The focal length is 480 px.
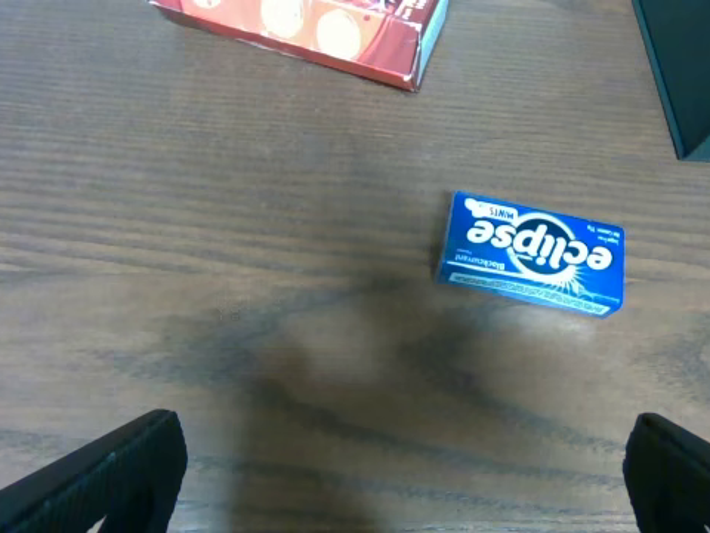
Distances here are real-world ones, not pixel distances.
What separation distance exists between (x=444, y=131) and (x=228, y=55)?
0.123 meters

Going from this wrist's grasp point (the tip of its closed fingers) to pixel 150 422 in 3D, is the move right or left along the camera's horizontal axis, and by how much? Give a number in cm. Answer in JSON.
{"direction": "left", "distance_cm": 4.6}

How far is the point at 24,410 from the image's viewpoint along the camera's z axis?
0.193 m

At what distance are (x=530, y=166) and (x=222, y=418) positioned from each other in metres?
0.183

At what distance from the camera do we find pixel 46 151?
24.0 centimetres

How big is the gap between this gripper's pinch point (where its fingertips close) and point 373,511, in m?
0.099

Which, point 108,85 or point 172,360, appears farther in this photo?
point 108,85

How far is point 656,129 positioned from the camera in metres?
0.246

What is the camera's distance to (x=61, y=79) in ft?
0.847

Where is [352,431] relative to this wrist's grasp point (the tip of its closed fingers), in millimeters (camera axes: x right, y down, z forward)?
(-9, 30, 93)

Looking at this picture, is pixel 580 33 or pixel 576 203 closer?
pixel 576 203

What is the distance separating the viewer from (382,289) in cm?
21.1

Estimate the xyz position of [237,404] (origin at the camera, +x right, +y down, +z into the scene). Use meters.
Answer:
(-0.045, 0.054, 0.193)

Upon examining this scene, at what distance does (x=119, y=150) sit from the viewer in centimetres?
24.0

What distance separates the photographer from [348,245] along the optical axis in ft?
0.721

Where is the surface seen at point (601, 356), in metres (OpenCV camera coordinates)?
(0.106, 0.039, 0.197)

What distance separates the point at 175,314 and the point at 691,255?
23.8 cm

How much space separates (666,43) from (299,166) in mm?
211

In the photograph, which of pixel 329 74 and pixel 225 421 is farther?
pixel 329 74

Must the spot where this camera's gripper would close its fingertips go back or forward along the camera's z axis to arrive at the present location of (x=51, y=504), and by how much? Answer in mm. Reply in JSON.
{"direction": "back", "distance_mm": 27}

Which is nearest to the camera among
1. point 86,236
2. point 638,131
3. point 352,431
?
point 352,431

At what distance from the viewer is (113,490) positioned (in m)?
0.080

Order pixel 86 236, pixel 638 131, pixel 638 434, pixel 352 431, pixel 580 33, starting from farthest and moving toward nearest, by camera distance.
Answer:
pixel 580 33 > pixel 638 131 > pixel 86 236 > pixel 352 431 > pixel 638 434

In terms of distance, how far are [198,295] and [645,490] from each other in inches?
6.98

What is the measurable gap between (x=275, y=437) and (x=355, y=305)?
0.200 feet

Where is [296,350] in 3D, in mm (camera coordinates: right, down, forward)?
(-23, 34, 201)

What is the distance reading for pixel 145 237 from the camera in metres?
0.222
